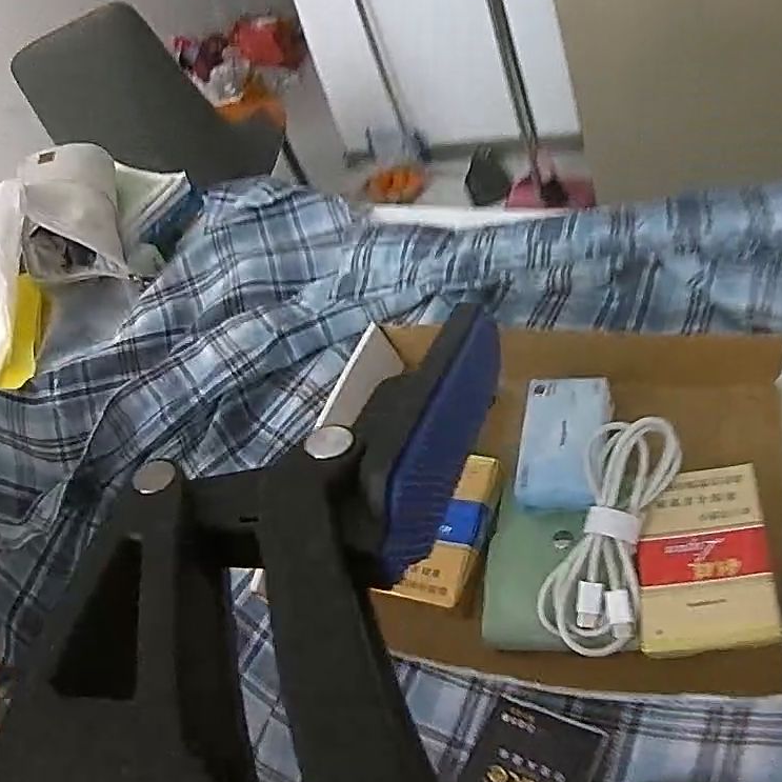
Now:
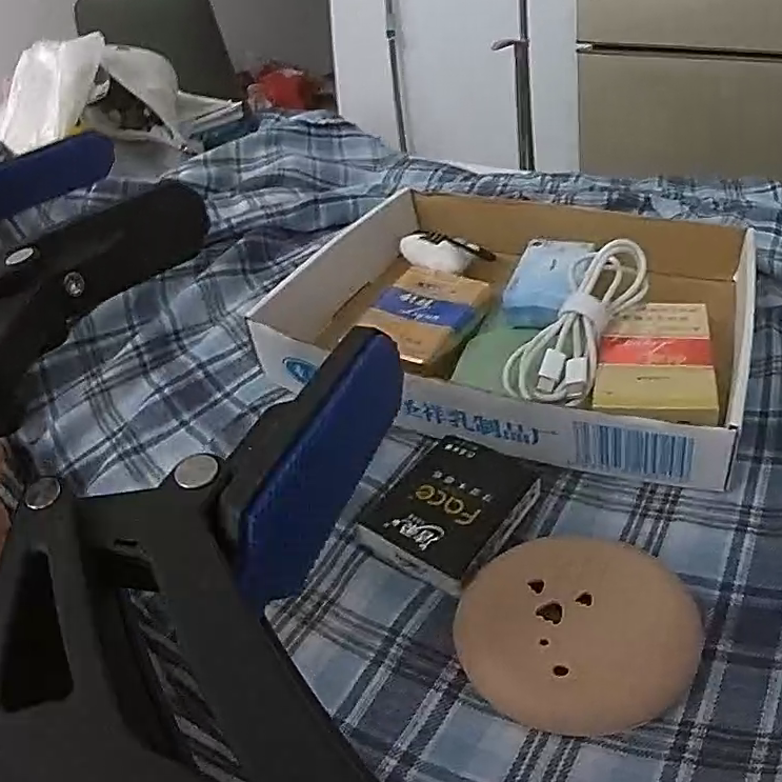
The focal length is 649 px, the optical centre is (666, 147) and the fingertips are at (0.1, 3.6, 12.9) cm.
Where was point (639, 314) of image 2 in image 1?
[676, 496]
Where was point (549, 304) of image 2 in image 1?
[571, 502]
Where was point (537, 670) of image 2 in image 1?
out of view
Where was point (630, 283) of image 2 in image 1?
[660, 462]
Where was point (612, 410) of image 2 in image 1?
[667, 662]
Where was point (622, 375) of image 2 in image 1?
[671, 603]
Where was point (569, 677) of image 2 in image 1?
out of view
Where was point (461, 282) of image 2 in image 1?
[466, 465]
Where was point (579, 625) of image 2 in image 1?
out of view
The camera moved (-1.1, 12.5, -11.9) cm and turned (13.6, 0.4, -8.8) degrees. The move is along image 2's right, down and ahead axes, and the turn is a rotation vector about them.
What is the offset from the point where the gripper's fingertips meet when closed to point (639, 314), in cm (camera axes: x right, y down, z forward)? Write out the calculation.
Match in image 1: (676, 496)
Lens distortion: too large to triangulate
Estimated depth ≈ 34.0 cm
Right of the camera ≈ -1.5 cm
Down from the camera ≈ 9.0 cm
Offset = (right, down, depth) − fingertips = (-1.5, 9.0, 34.0) − (0.1, 3.6, 12.9) = (-1.6, 5.4, 21.1) cm
Between the fingers? no
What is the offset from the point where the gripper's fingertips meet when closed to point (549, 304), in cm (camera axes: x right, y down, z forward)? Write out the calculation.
Match in image 1: (571, 502)
Lens distortion: too large to triangulate
Estimated depth ≈ 33.5 cm
Right of the camera ≈ -6.2 cm
Down from the camera ≈ 8.4 cm
Offset = (right, down, depth) − fingertips = (-6.2, 8.4, 33.5) − (0.1, 3.6, 12.9) = (-6.3, 4.8, 20.6) cm
Between the fingers? no
